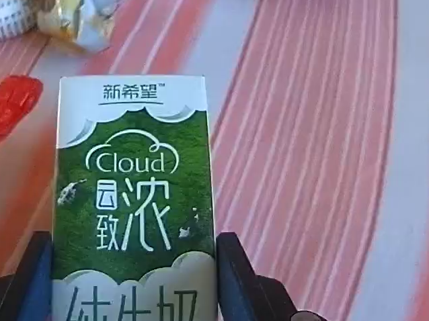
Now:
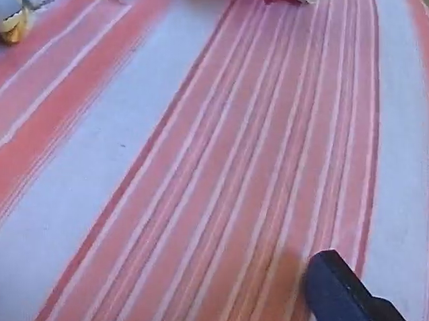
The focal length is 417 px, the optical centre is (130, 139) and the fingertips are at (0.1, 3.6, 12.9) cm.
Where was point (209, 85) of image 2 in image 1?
[258, 63]
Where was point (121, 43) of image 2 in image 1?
[184, 33]
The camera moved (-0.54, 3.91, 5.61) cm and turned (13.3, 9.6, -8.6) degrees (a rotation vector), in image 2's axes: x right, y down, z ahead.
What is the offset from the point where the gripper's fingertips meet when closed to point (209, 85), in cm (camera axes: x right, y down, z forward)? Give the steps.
Match in image 1: (258, 63)
Lens distortion: small
With the camera's turn undone = (258, 63) rotated by (-13.3, -9.6, 8.6) degrees = (186, 175)
Parallax in y = 175 - 85 = 90 px
Pixels from centre = 175 - 139 = 36 px
Depth = (focal length · move down - pixels from centre · move ahead) / parallax = (417 · 3.91 - 36 · 5.61) / 90 = (1630.47 - 201.96) / 90 = 1428.51 / 90 = 15.9 cm
Right of the camera = (x - centre x) · depth / focal length = (209 - 130) · 15.9 / 417 = 3.0 cm
Down from the camera = (y - centre y) · depth / focal length = (85 - 139) · 15.9 / 417 = -2.1 cm
Offset = (right, down, depth) - fingertips = (3.0, -2.1, 15.9) - (0.1, 3.6, 12.9) = (2.9, -5.7, 3.0) cm
Would closing now pinch that exact spot? no
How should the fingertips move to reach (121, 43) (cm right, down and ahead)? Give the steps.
Match in image 1: (184, 33)
Lens distortion: small
With the camera's turn undone = (184, 33) rotated by (-13.3, -9.6, 8.6) degrees = (121, 136)
Parallax in y = 136 - 43 = 93 px
Pixels from centre = 136 - 139 = -3 px
Depth = (focal length · move down - pixels from centre · move ahead) / parallax = (417 · 3.91 - (-3) · 5.61) / 93 = (1630.47 - (-16.83)) / 93 = 1647.3 / 93 = 17.7 cm
Right of the camera = (x - centre x) · depth / focal length = (121 - 130) · 17.7 / 417 = -0.4 cm
Down from the camera = (y - centre y) · depth / focal length = (43 - 139) · 17.7 / 417 = -4.1 cm
Offset = (right, down, depth) - fingertips = (-0.4, -4.1, 17.7) - (0.1, 3.6, 12.9) = (-0.5, -7.7, 4.8) cm
Would closing now pinch that exact spot? no
